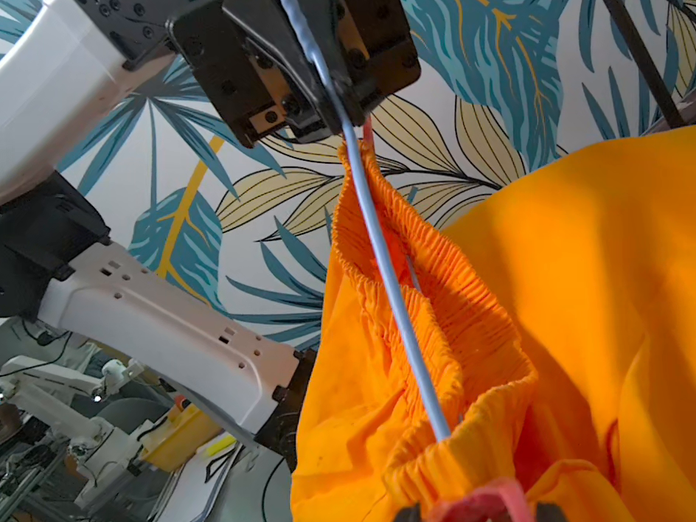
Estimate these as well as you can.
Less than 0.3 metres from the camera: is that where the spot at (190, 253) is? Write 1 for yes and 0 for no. 0
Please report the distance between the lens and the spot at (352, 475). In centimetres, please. 22.7 centimetres
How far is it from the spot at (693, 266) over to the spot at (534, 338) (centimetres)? 7.4 centimetres
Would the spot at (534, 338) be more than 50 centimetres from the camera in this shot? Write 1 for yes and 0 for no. 0
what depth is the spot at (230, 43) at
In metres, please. 0.233 metres
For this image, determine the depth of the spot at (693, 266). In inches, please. 7.0 inches
